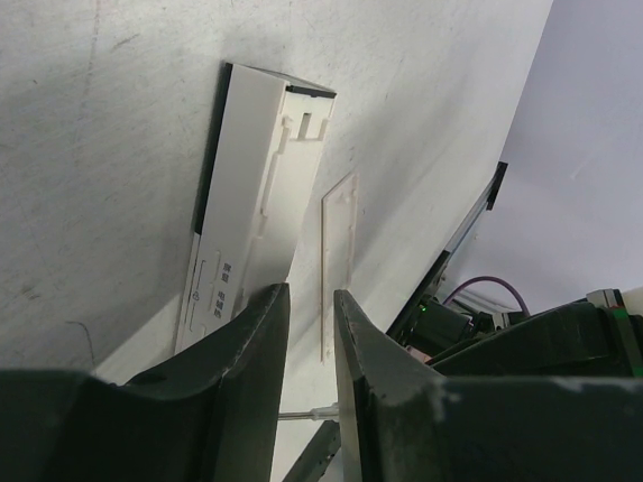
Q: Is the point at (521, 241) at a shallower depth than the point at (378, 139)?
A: no
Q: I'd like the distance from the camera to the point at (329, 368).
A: about 33.4 centimetres
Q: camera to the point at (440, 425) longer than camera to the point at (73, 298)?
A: no
